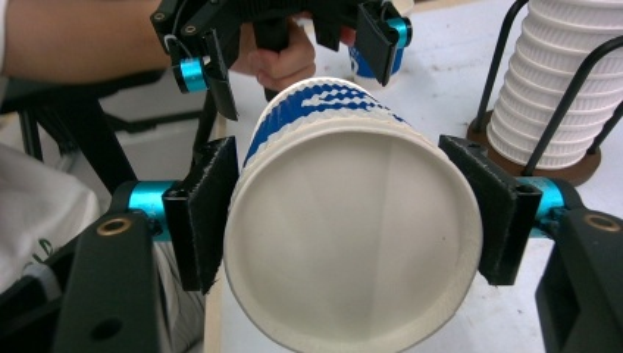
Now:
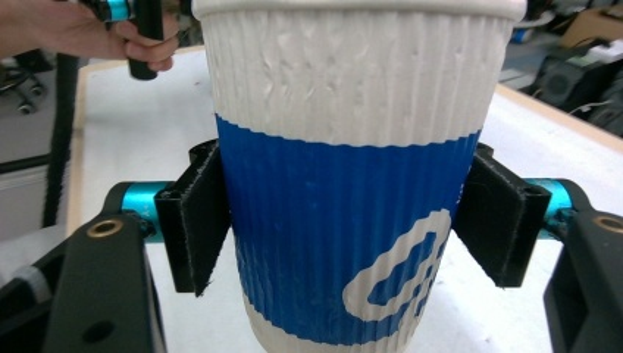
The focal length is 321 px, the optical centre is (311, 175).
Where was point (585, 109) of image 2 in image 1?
out of view
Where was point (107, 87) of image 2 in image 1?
hidden
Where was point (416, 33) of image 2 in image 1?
out of view
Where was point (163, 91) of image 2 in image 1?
hidden
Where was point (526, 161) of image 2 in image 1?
out of view
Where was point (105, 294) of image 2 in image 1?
on the gripper
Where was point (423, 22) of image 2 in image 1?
out of view
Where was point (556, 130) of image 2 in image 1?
out of view
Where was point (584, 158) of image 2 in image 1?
out of view
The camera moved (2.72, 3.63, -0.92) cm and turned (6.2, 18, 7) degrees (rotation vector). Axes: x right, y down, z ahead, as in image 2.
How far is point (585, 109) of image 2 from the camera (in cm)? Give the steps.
Match in image 1: out of view, so can't triangulate
Depth by eye ≈ 132.6 cm
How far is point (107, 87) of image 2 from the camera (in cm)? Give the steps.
Match in image 1: hidden, so can't triangulate
Depth by eye ≈ 45.1 cm
